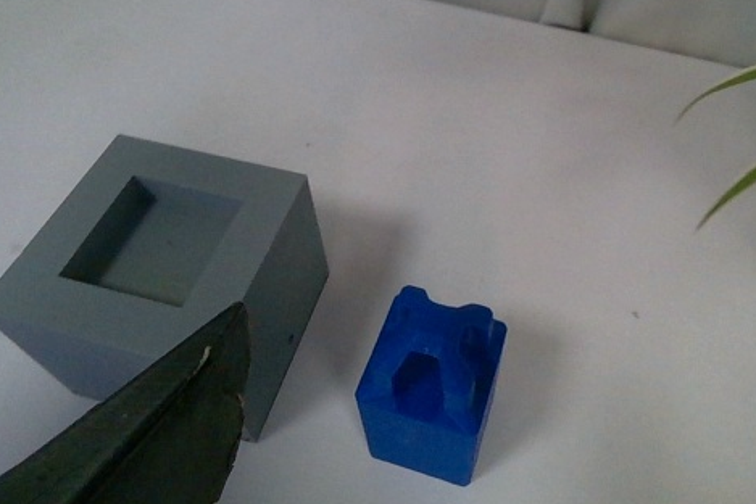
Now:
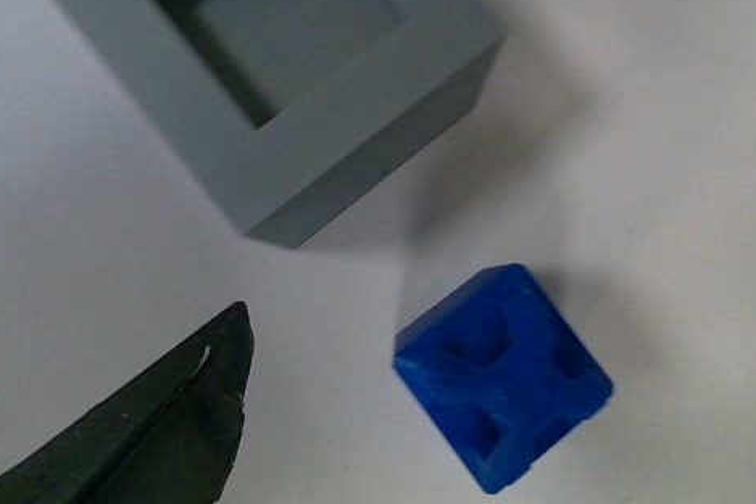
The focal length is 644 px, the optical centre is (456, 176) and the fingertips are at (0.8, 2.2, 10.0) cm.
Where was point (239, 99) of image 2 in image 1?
[158, 300]
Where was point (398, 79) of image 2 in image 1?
[257, 233]
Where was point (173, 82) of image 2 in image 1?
[109, 315]
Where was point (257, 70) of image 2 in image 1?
[161, 287]
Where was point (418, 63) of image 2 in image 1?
[264, 219]
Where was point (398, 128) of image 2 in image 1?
[276, 270]
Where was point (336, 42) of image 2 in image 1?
[205, 246]
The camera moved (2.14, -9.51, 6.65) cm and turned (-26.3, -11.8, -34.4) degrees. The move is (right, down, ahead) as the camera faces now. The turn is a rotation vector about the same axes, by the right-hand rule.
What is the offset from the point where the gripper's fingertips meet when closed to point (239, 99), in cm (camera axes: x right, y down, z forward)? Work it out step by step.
In image 1: (158, 300)
Lens distortion: small
With the camera's turn undone = (158, 300) rotated by (26.3, 11.8, 34.4) degrees = (357, -138)
Shift in y = -138 - 99 = -237 px
Pixels from centre = -138 - 176 = -314 px
Depth = (focal length * move down - pixels from centre * move ahead) / shift = (644 * (-9.51) - (-314) * 6.65) / (-237) = (-6124.44 - (-2088.1)) / (-237) = -4036.34 / (-237) = 17.0 cm
Right of the camera = (x - centre x) * depth / focal length = (239 - 456) * 17.0 / 644 = -5.7 cm
Down from the camera = (y - centre y) * depth / focal length = (99 - 176) * 17.0 / 644 = -2.0 cm
From the fingertips = (right, down, depth) - fingertips = (-5.7, -2.0, 17.0) - (0.8, 2.2, 10.0) = (-6.5, -4.2, 7.0) cm
Between the fingers? no
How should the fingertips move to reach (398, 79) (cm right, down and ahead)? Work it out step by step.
In image 1: (257, 233)
Lens distortion: small
With the camera's turn undone = (257, 233) rotated by (26.3, 11.8, 34.4) degrees = (472, -147)
Shift in y = -147 - 79 = -226 px
Pixels from centre = -147 - 176 = -323 px
Depth = (focal length * move down - pixels from centre * move ahead) / shift = (644 * (-9.51) - (-323) * 6.65) / (-226) = (-6124.44 - (-2147.95)) / (-226) = -3976.49 / (-226) = 17.6 cm
Right of the camera = (x - centre x) * depth / focal length = (398 - 456) * 17.6 / 644 = -1.6 cm
Down from the camera = (y - centre y) * depth / focal length = (79 - 176) * 17.6 / 644 = -2.7 cm
From the fingertips = (right, down, depth) - fingertips = (-1.6, -2.7, 17.6) - (0.8, 2.2, 10.0) = (-2.4, -4.9, 7.6) cm
Between the fingers? no
